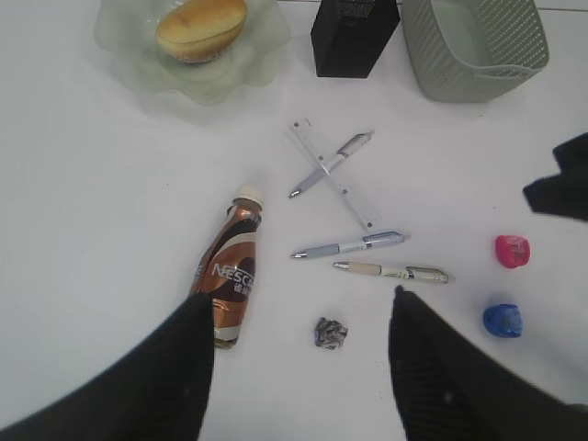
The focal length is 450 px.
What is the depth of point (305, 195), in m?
0.54
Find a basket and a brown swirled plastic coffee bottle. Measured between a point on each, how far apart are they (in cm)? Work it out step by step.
Basket: at (474, 50), depth ≈ 67.5 cm
Brown swirled plastic coffee bottle: at (225, 273), depth ≈ 42.8 cm
Difference in the image plane ≈ 44.3 cm
Depth difference = 67.5 - 42.8 = 24.7 cm
Distance = sqrt(difference in the image plane^2 + depth difference^2) = sqrt(44.3^2 + 24.7^2) = 50.7 cm
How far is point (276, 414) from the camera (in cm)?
44.9
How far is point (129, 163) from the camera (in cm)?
50.4
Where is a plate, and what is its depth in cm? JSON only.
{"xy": [127, 23], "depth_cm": 53.2}
